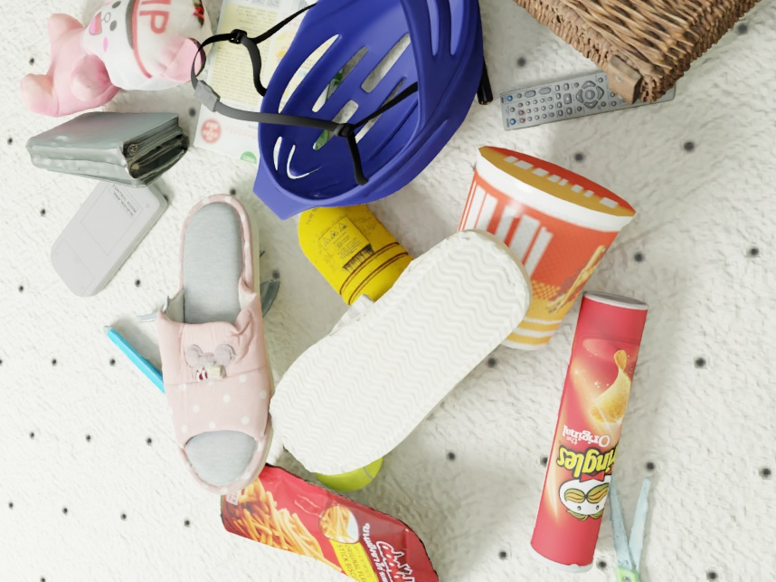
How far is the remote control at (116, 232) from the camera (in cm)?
86.9
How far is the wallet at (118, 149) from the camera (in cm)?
81.2
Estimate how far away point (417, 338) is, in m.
0.616
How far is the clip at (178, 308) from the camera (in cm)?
81.2
